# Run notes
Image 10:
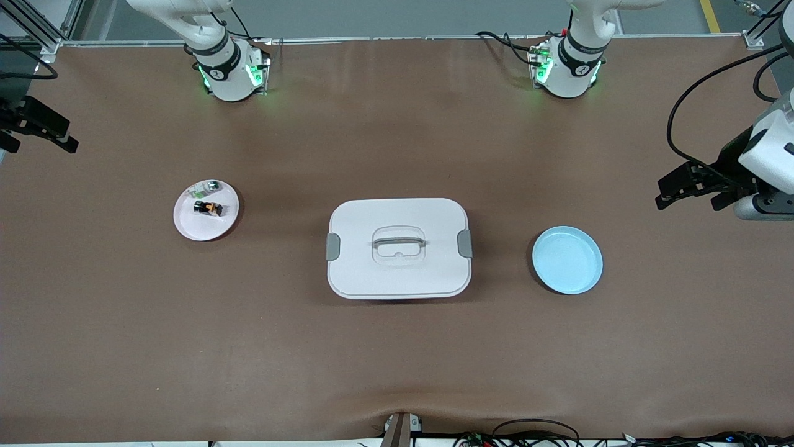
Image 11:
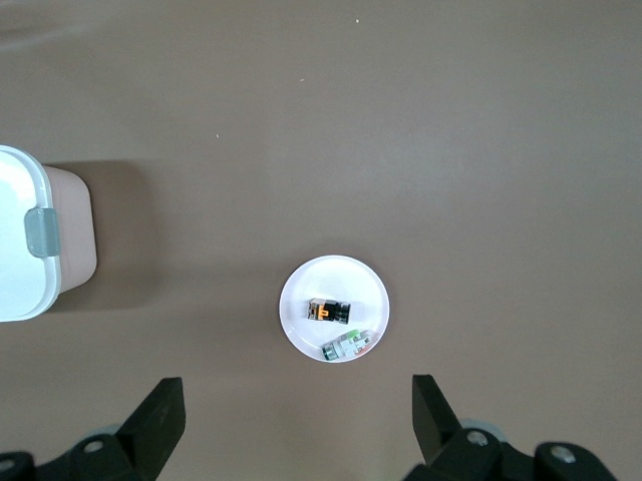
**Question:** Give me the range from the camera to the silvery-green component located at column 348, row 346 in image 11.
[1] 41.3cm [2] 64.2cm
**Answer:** [2] 64.2cm

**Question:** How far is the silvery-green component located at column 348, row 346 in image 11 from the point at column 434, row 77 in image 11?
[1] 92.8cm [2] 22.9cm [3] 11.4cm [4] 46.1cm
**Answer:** [4] 46.1cm

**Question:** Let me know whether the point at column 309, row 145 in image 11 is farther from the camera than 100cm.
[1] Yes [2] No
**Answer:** [2] No

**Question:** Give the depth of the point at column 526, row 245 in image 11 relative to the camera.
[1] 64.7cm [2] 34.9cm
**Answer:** [1] 64.7cm

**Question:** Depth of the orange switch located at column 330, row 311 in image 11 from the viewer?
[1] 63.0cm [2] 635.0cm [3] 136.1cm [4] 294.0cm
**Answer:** [1] 63.0cm

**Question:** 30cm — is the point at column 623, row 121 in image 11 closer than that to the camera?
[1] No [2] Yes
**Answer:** [1] No

